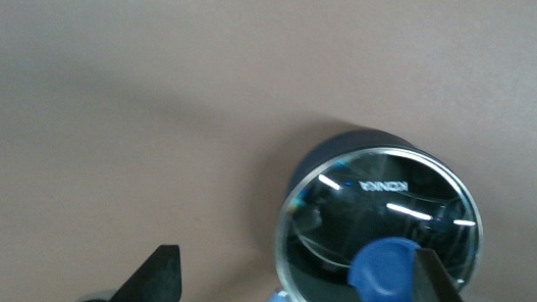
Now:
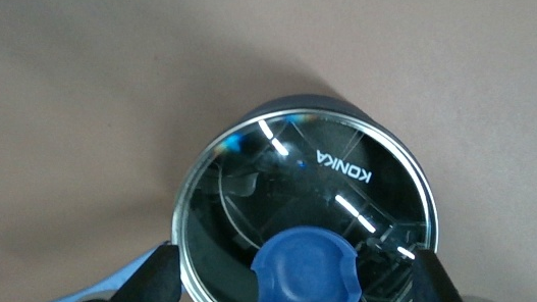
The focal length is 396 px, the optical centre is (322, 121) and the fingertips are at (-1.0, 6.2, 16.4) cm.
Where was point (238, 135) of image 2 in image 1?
[301, 194]
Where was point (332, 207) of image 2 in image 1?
[388, 216]
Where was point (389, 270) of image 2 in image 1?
[455, 243]
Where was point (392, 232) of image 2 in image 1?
[445, 209]
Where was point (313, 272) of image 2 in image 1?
[394, 269]
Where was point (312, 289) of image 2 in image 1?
[398, 281]
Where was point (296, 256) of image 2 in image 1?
[377, 263]
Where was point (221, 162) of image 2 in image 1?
[294, 216]
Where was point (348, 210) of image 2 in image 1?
[402, 211]
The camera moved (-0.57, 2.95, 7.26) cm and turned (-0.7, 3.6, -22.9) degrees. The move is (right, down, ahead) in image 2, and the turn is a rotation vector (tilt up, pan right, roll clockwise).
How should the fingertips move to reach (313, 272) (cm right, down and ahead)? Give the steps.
Same point in image 1: (394, 269)
Lens distortion: small
Without the rotation = (394, 269) rotated by (0.7, -3.6, 22.9) degrees = (307, 274)
Shift in x = 307 - 313 = -6 px, too small to triangulate
Depth by eye ≈ 19.9 cm
Right of the camera = (x - centre x) * depth / focal length = (313 - 322) * 19.9 / 396 = -0.5 cm
Down from the camera = (y - centre y) * depth / focal length = (272 - 121) * 19.9 / 396 = 7.6 cm
Offset = (right, down, depth) - fingertips = (-0.5, 7.6, 19.9) - (-1.0, 6.2, 16.4) = (0.5, 1.4, 3.5) cm
Between the fingers? no
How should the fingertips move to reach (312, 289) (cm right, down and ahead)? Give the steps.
Same point in image 1: (398, 281)
Lens distortion: small
Without the rotation = (398, 281) rotated by (0.7, -3.6, 22.9) degrees = (306, 287)
Shift in x = 306 - 312 = -6 px, too small to triangulate
Depth by eye ≈ 19.9 cm
Right of the camera = (x - centre x) * depth / focal length = (312 - 322) * 19.9 / 396 = -0.5 cm
Down from the camera = (y - centre y) * depth / focal length = (289 - 121) * 19.9 / 396 = 8.4 cm
Offset = (right, down, depth) - fingertips = (-0.5, 8.4, 19.9) - (-1.0, 6.2, 16.4) = (0.5, 2.2, 3.5) cm
Between the fingers? no
